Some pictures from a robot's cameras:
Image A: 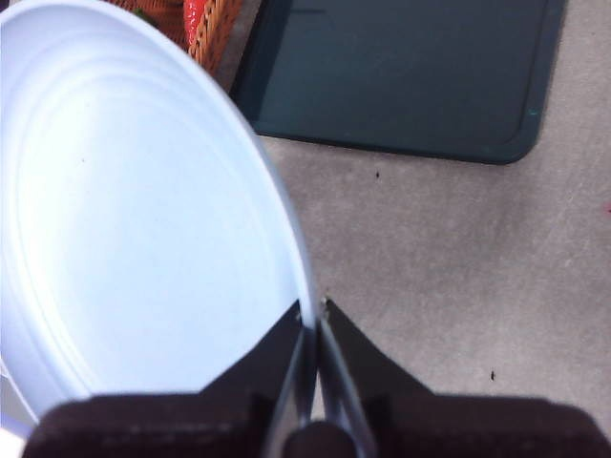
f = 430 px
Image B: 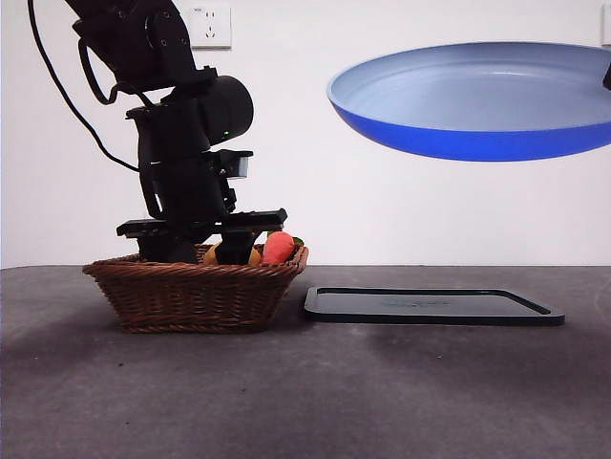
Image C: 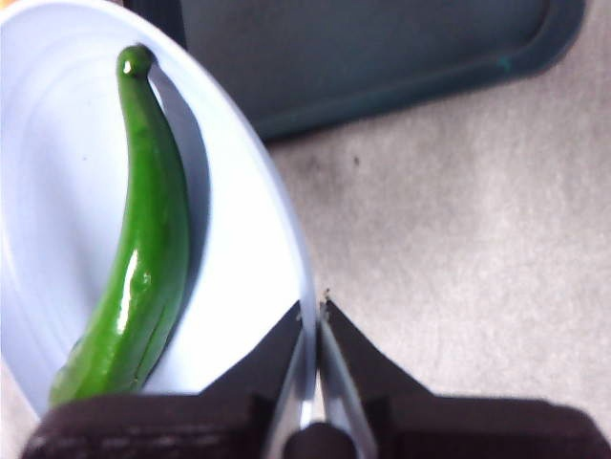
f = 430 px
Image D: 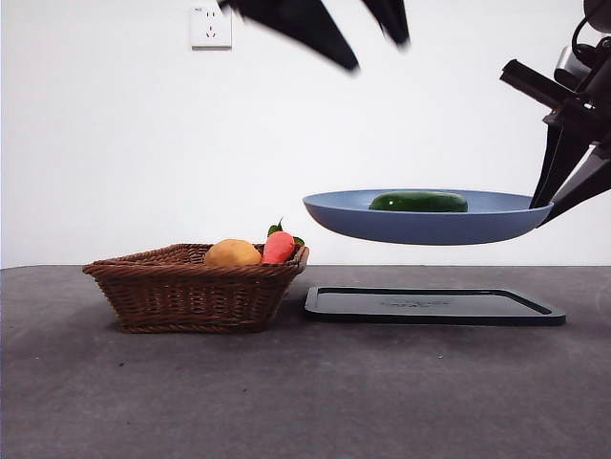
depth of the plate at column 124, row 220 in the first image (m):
0.17
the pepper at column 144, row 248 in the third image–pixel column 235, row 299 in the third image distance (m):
0.04
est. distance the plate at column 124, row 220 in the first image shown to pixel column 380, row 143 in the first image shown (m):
0.22
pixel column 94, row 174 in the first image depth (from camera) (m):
0.17
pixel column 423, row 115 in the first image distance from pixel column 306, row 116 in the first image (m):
0.10
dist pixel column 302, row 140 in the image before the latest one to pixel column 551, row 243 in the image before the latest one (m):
0.14
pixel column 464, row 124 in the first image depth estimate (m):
0.33
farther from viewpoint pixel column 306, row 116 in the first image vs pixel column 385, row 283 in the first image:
pixel column 306, row 116 in the first image
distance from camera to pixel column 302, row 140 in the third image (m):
0.25
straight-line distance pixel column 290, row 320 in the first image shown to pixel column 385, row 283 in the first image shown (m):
0.22
